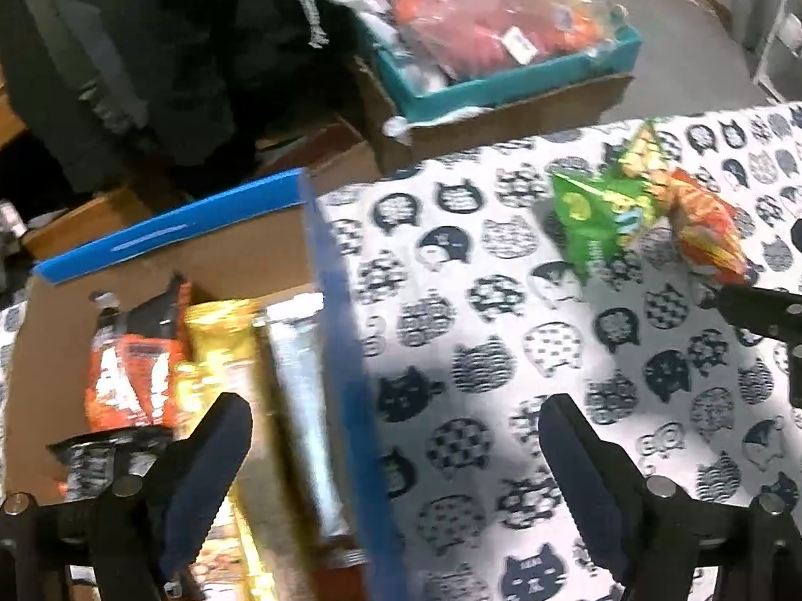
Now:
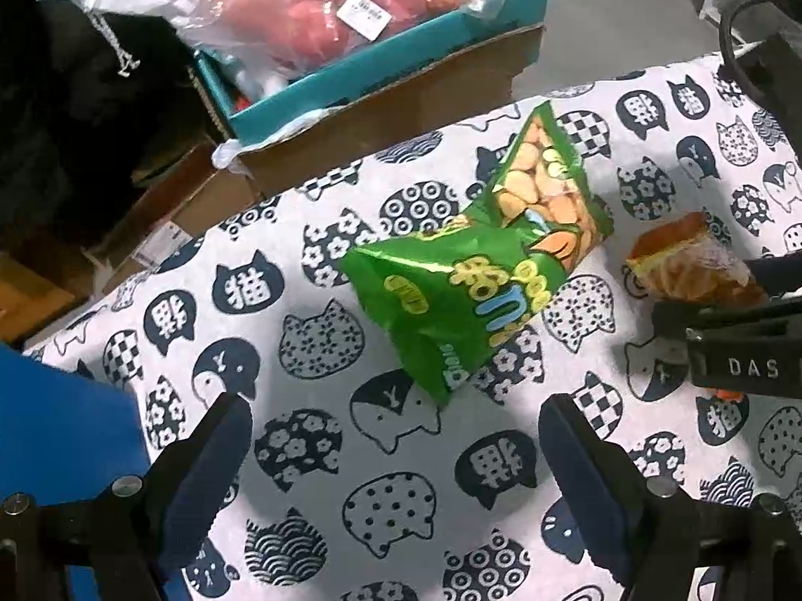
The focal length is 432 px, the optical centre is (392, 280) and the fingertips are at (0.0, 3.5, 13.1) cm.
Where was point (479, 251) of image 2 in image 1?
[615, 189]
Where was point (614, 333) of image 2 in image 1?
[681, 264]
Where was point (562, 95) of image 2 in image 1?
[653, 121]
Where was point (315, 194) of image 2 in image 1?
[505, 151]
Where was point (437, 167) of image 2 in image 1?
[580, 149]
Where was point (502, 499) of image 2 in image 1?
[620, 350]
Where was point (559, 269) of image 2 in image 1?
[658, 206]
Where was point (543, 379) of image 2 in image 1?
[642, 281]
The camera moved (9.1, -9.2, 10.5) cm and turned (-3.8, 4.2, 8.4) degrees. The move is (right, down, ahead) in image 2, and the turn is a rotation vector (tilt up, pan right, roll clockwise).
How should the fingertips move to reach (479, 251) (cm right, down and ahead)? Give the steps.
In image 1: (615, 189)
Lens distortion: too large to triangulate
Depth by eye ≈ 16.7 cm
Right of the camera = (x − centre x) × depth / focal length = (479 − 392) × 16.7 / 432 = 3.4 cm
Down from the camera = (y − centre y) × depth / focal length = (251 − 280) × 16.7 / 432 = -1.1 cm
From the fingertips = (right, down, depth) − fingertips = (3.4, -1.1, 16.7) − (0.0, 3.5, 13.1) = (3.4, -4.6, 3.6) cm
Is that point where the fingertips would close? no
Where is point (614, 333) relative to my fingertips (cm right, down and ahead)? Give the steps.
In image 1: (681, 264)
Lens distortion: too large to triangulate
Depth by eye ≈ 19.9 cm
Right of the camera ≈ 11.3 cm
Down from the camera ≈ 2.7 cm
From the fingertips = (right, down, depth) − fingertips = (11.3, 2.7, 19.9) − (0.0, 3.5, 13.1) = (11.3, -0.8, 6.8) cm
Is that point where the fingertips would close? no
